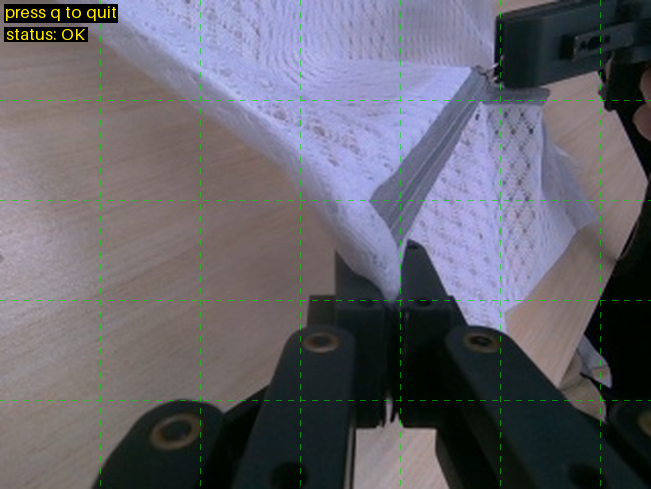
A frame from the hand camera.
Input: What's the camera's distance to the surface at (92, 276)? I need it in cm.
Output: 11.1 centimetres.
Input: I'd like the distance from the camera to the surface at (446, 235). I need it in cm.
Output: 18.2 centimetres.
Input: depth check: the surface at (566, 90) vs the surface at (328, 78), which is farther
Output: The surface at (566, 90).
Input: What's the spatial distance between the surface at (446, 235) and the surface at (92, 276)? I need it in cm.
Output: 13.0 centimetres.
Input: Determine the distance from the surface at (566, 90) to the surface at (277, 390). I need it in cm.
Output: 42.8 centimetres.
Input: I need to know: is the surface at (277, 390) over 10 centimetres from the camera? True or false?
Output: False.
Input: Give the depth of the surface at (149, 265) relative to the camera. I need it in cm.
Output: 12.1 centimetres.
